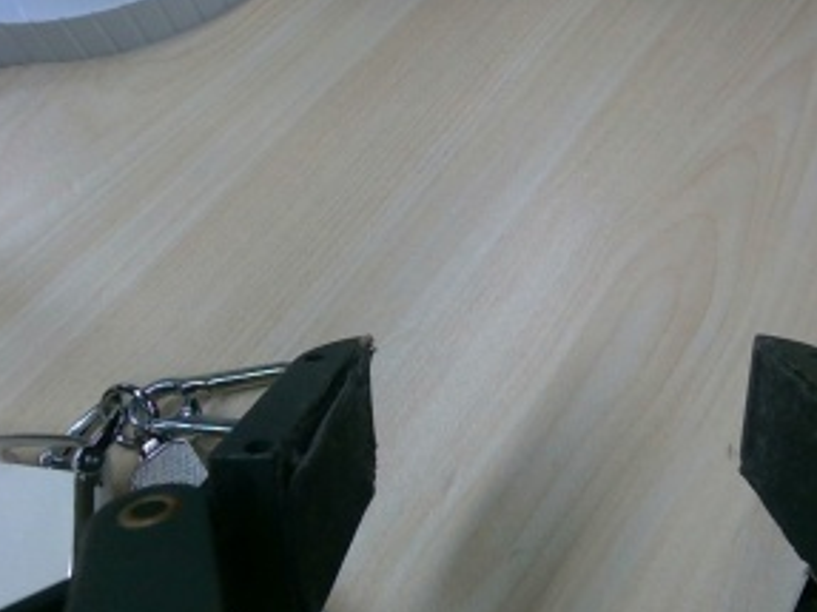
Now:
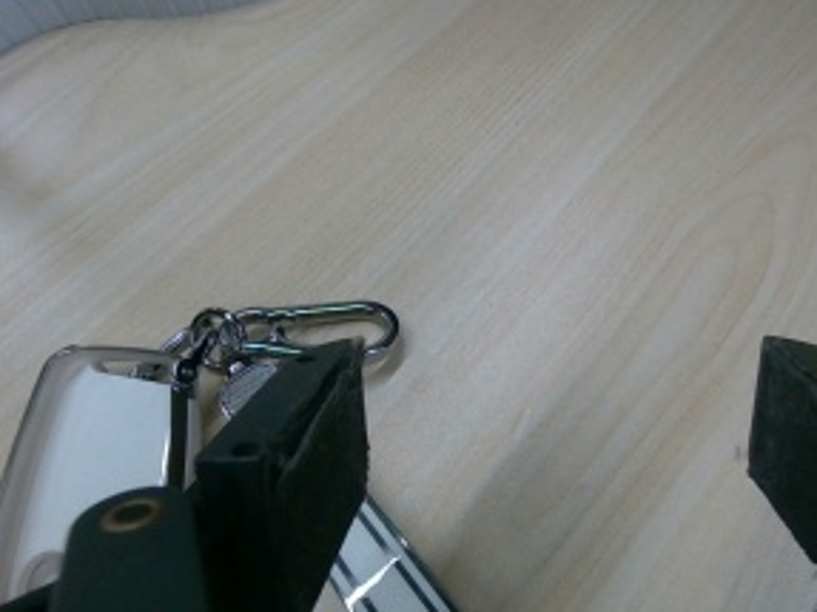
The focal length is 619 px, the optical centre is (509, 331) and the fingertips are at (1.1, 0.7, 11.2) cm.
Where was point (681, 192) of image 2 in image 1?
[619, 218]
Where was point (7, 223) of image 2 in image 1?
out of view
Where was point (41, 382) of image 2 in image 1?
out of view
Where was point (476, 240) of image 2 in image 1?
[403, 286]
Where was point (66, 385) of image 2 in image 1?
out of view
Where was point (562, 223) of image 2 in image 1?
[493, 261]
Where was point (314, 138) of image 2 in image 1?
[231, 184]
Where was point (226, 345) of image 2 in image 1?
[136, 425]
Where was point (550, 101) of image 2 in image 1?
[479, 127]
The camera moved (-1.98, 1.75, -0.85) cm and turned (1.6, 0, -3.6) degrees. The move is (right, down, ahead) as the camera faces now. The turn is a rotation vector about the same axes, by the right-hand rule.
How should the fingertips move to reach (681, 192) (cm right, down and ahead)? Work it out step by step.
Same point in image 1: (619, 218)
Lens distortion: small
With the camera's turn undone = (619, 218) rotated by (-1.6, 0, 3.6) degrees = (625, 243)
Parallax in x = 625 - 681 = -56 px
Pixels from centre = 625 - 509 = 116 px
Depth = (focal length × move right - pixels from centre × move ahead) / parallax = (619 × (-1.98) - 116 × (-0.85)) / (-56) = (-1225.62 - (-98.6)) / (-56) = -1127.02 / (-56) = 20.1 cm
Right of the camera = (x - centre x) × depth / focal length = (681 - 509) × 20.1 / 619 = 5.6 cm
Down from the camera = (y - centre y) × depth / focal length = (192 - 331) × 20.1 / 619 = -4.5 cm
From the fingertips = (right, down, depth) - fingertips = (5.6, -4.5, 20.1) - (1.1, 0.7, 11.2) = (4.5, -5.2, 8.9) cm
Between the fingers? no
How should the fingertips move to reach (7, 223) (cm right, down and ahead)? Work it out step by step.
Same point in image 1: out of view, so can't triangulate
Estimated depth ≈ 18.4 cm
Right of the camera ≈ -15.1 cm
Down from the camera ≈ -3.3 cm
From the fingertips = (right, down, depth) - fingertips = (-15.1, -3.3, 18.4) - (1.1, 0.7, 11.2) = (-16.2, -4.0, 7.2) cm
Between the fingers? no
